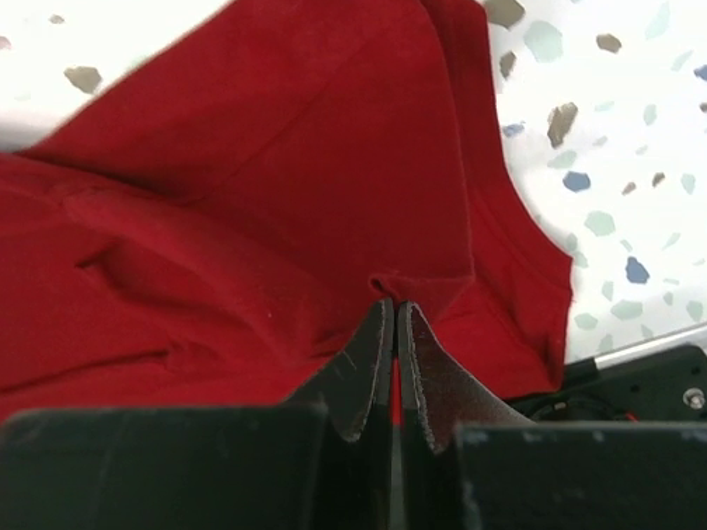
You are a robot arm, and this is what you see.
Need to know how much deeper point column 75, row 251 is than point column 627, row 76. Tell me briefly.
It's 7.1 cm farther away.
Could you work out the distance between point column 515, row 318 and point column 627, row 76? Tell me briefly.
My estimate is 15.6 cm.
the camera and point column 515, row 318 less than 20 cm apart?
no
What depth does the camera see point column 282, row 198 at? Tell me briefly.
Point column 282, row 198 sits about 32.0 cm away.
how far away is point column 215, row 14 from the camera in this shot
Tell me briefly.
It's 28.1 cm away.
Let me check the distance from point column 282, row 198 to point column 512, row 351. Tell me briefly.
Roughly 17.3 cm.
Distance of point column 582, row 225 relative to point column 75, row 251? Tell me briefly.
Best guess: 30.6 cm.
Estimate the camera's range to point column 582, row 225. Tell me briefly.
Looks like 31.7 cm.
